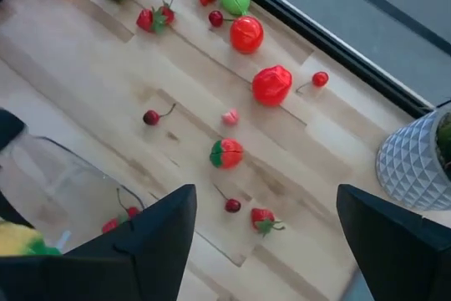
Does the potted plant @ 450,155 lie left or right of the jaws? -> right
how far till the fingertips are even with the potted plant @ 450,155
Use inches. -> about 7.2 in
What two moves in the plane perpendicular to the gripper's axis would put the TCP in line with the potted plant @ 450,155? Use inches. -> 8.4 in to the right, 2.2 in down
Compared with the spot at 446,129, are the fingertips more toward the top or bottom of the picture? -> bottom
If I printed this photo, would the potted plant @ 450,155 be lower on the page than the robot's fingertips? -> no
